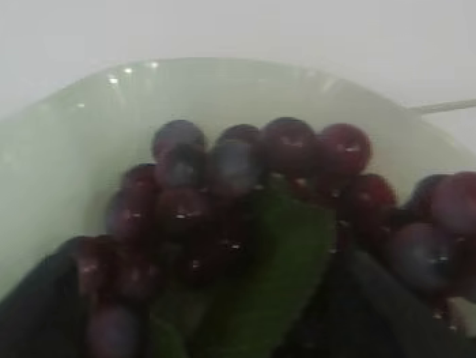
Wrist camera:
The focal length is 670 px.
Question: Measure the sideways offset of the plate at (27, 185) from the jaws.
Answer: Approximately 6 centimetres to the left.

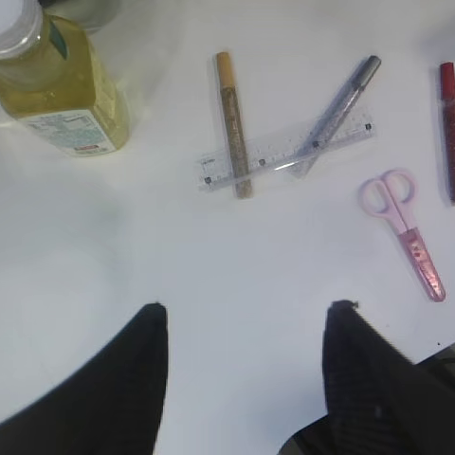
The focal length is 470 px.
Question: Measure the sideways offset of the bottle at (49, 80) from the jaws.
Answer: Approximately 11 centimetres to the left.

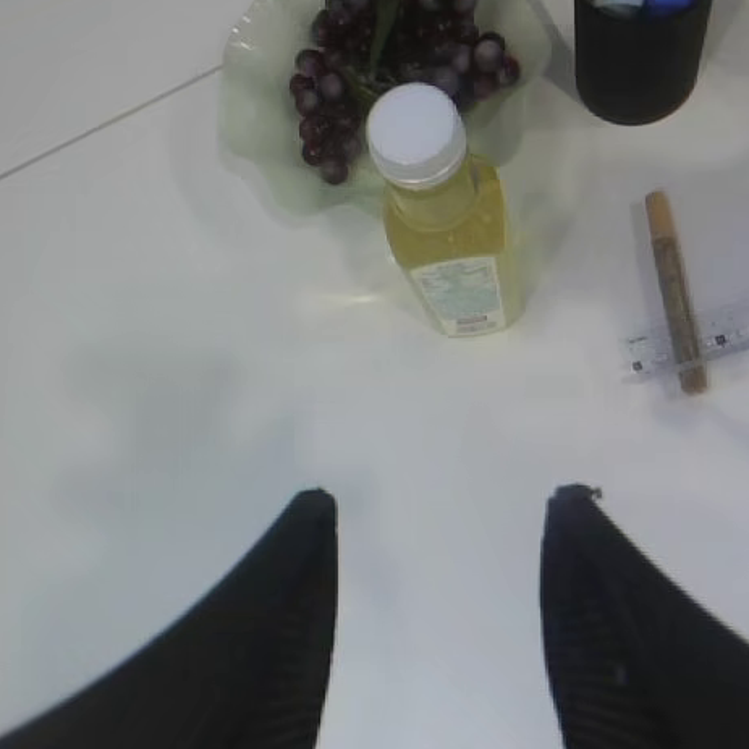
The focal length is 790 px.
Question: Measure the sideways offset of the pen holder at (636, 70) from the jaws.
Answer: Approximately 12 centimetres to the right.

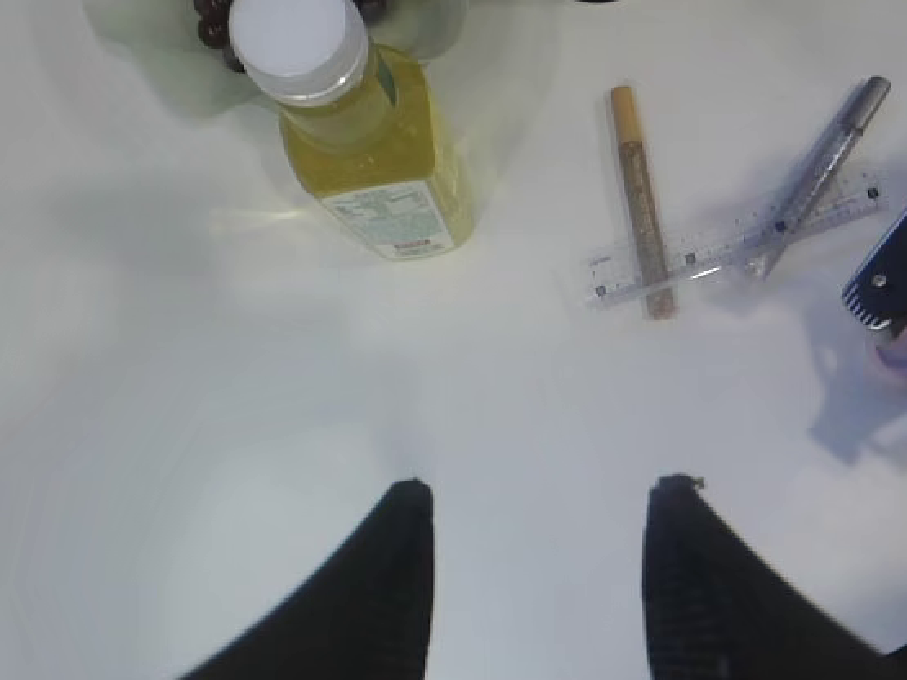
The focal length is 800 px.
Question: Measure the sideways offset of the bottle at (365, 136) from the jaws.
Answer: Approximately 6 centimetres to the left.

